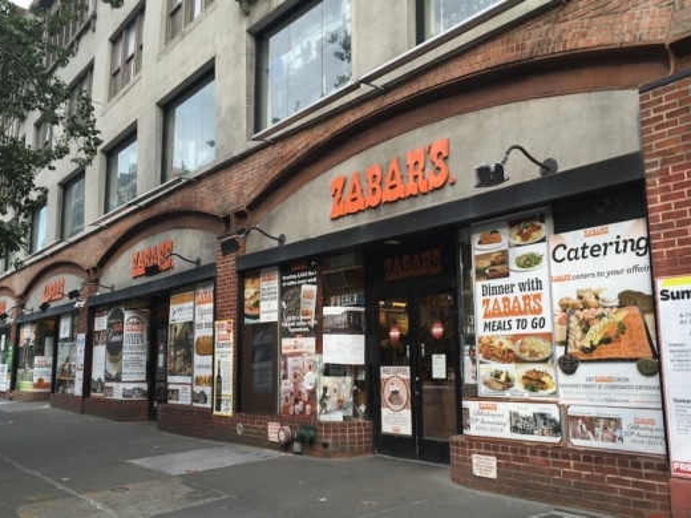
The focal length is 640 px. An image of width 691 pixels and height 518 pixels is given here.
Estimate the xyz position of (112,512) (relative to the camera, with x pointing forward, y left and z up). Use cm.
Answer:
(696, 254, -276)

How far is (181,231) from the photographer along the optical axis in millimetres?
14297

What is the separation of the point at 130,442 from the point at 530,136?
30.2 feet

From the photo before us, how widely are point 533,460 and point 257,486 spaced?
334cm

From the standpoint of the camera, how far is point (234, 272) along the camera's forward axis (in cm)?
1200

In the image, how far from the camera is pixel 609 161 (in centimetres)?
634

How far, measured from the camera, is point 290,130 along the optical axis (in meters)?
10.9

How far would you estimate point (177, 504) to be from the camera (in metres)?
7.18

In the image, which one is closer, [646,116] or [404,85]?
[646,116]

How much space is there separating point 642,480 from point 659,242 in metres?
2.18

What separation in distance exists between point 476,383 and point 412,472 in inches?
59.2

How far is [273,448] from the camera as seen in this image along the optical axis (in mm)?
10456

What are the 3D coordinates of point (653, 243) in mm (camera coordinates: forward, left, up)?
(5889, -2842, 141)

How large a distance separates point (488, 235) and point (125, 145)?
44.9 feet

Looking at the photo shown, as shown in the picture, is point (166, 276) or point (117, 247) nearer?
point (166, 276)

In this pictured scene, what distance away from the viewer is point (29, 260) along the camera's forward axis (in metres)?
24.5

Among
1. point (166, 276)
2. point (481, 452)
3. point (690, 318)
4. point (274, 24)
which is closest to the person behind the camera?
point (690, 318)

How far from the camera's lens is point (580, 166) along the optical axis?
21.8ft

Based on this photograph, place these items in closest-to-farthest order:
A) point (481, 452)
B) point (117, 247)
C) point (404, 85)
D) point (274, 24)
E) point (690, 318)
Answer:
point (690, 318) → point (481, 452) → point (404, 85) → point (274, 24) → point (117, 247)

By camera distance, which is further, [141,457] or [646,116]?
[141,457]

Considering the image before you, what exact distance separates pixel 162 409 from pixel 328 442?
5538mm

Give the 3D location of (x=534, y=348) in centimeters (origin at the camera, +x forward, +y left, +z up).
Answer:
(703, -209, -99)

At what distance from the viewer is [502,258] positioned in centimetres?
748
